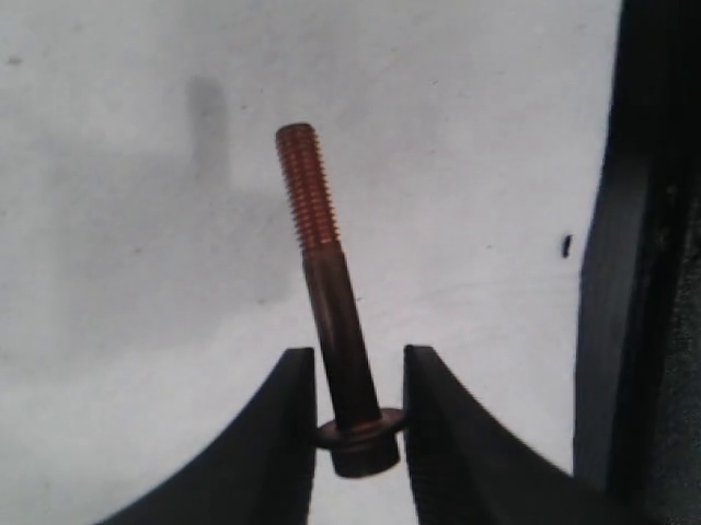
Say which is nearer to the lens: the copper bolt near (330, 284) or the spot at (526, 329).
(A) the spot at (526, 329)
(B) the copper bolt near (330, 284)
B
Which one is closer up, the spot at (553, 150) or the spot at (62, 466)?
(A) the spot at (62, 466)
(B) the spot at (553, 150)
A
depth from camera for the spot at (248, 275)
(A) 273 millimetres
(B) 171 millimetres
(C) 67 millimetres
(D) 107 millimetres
B
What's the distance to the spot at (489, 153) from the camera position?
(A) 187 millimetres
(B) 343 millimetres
A
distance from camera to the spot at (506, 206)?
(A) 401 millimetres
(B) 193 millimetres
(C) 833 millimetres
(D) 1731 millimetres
B
